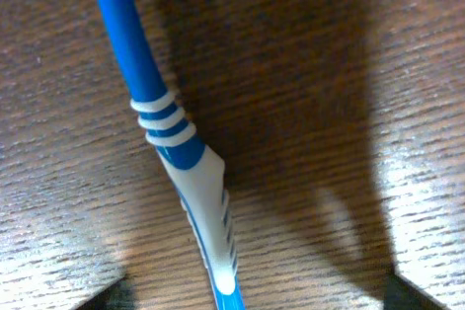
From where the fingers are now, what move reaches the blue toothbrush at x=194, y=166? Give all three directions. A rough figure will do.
left: 1 cm, up: 5 cm, back: 1 cm
